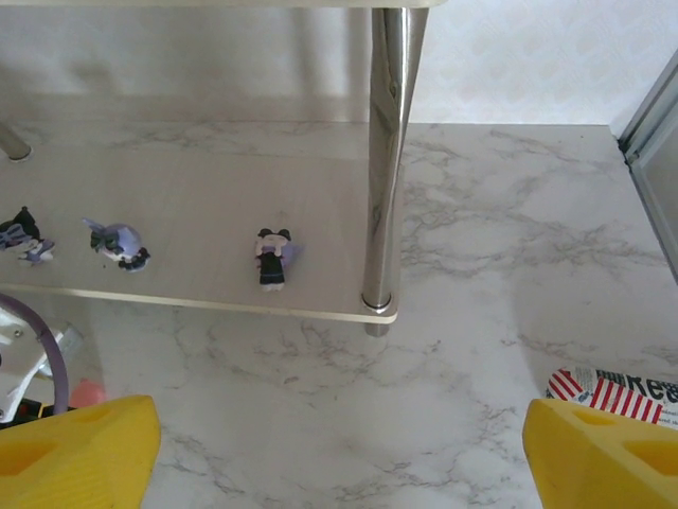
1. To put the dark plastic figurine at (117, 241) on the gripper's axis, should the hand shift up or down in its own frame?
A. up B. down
B
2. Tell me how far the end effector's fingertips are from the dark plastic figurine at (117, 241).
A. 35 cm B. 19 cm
A
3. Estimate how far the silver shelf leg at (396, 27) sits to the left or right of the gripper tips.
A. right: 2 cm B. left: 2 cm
A
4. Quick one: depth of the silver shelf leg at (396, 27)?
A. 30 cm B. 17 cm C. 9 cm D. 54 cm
B
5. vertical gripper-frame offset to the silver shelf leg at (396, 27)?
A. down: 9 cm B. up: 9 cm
B
